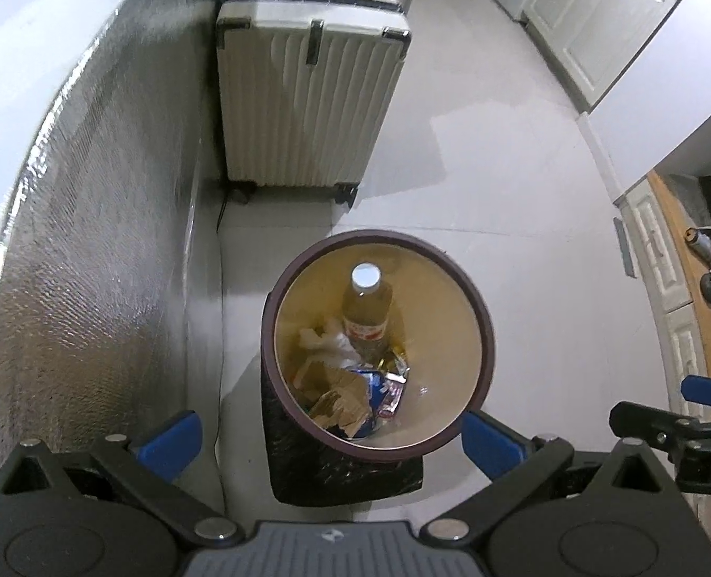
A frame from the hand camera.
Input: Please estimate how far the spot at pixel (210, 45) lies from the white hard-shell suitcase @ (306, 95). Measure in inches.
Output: 8.3 in
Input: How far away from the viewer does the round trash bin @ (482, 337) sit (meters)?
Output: 0.416 m
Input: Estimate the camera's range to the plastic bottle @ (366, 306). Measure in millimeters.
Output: 477 mm
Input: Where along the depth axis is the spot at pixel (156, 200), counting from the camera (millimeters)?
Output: 360 mm
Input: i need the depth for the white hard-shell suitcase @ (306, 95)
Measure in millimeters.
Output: 695 mm
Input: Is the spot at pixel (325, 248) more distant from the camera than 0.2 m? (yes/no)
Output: Yes
